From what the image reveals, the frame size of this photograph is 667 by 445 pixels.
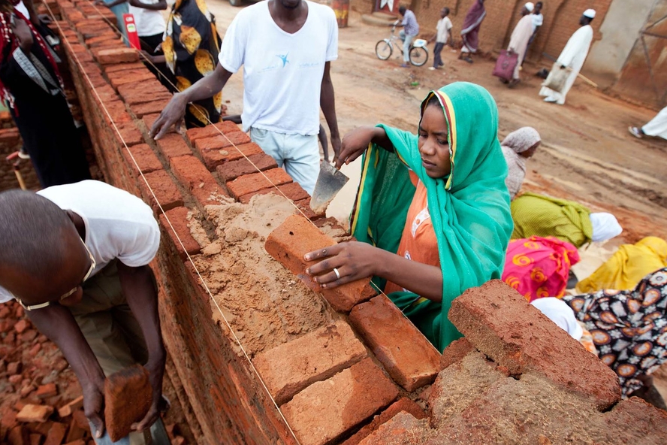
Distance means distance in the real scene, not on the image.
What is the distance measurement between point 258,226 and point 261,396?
2.68 ft

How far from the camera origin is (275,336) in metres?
1.54

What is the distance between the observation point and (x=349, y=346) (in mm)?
1437

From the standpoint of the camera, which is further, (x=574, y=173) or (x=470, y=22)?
(x=470, y=22)

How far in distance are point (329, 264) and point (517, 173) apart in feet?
12.0

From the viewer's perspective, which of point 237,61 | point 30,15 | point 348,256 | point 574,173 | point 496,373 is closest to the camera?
point 496,373

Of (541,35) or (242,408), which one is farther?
(541,35)

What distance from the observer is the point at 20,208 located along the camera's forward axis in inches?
55.9

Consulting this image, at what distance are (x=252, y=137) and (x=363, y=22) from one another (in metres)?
13.8

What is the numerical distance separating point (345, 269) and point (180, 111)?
5.48ft

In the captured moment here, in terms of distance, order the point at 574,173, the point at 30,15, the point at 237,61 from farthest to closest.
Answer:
1. the point at 574,173
2. the point at 30,15
3. the point at 237,61

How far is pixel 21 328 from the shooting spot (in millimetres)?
3527

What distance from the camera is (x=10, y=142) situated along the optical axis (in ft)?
17.0

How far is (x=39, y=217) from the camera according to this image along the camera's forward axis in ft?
4.67

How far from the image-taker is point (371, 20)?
15073 mm

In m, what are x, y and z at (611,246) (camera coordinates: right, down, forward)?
(3.36, 0.30, 5.50)

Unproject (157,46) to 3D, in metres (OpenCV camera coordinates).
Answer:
(-2.44, -2.42, 5.90)

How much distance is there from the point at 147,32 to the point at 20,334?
169 inches

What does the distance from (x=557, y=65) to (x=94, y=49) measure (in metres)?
9.22

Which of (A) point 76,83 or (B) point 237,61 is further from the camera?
(A) point 76,83

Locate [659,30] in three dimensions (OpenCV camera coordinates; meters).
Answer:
(6.47, -3.83, 9.11)

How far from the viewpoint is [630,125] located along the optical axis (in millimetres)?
8978

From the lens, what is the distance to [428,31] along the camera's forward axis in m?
13.6
